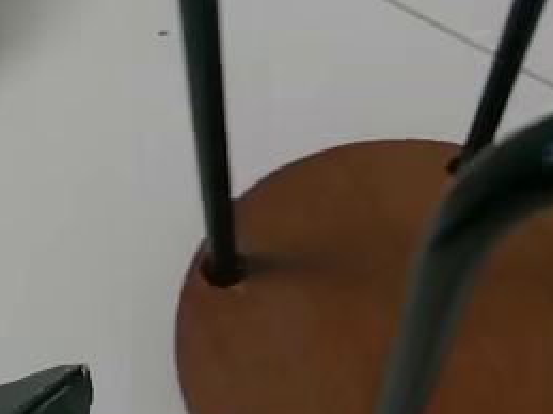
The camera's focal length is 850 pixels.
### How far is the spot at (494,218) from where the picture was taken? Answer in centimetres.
About 6.9 centimetres.

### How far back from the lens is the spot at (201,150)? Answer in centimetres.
About 16.0 centimetres.

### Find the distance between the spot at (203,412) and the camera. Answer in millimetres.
About 173 millimetres.

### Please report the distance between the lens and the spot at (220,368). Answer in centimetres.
About 17.9 centimetres.

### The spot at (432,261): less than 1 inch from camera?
No.

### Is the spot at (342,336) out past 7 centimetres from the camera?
Yes.

